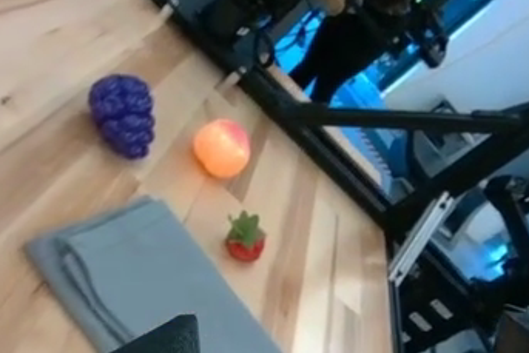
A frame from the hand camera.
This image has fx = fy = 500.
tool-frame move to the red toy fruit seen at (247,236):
Left by 0.05 meters; down by 0.08 meters; forward by 0.30 meters
